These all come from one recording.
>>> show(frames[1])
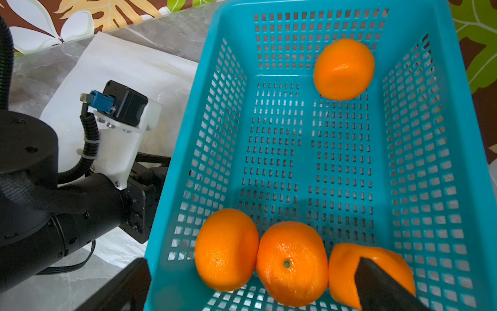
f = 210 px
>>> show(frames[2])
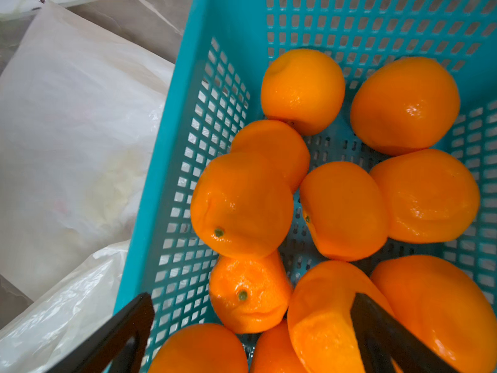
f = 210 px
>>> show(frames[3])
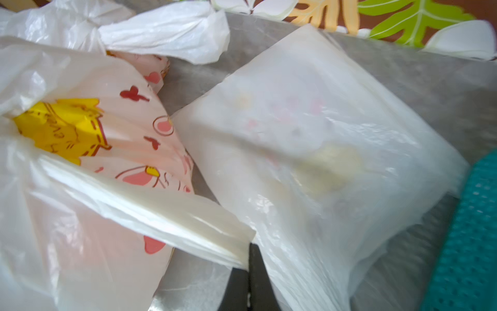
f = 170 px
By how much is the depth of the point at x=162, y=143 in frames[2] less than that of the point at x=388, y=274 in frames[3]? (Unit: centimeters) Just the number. 6.5
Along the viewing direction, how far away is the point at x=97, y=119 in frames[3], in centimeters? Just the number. 16.1
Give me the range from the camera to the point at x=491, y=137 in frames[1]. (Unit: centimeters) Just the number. 27.4
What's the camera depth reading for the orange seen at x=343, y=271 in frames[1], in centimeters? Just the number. 19.0
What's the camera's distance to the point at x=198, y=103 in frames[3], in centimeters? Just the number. 32.0
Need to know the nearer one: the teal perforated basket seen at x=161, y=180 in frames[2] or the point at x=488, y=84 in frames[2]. teal perforated basket seen at x=161, y=180 in frames[2]
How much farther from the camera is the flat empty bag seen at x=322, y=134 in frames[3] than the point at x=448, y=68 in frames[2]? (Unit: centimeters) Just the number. 10.0
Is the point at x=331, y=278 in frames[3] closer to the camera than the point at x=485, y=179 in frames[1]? No.
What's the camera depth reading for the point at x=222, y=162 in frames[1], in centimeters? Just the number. 27.4
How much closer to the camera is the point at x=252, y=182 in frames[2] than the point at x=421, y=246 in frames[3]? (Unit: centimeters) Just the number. 8.3
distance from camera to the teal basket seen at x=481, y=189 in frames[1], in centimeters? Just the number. 15.5
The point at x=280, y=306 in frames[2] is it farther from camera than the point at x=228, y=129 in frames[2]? No.
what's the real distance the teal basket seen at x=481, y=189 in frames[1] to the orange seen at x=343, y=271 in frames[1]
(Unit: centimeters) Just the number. 11.9
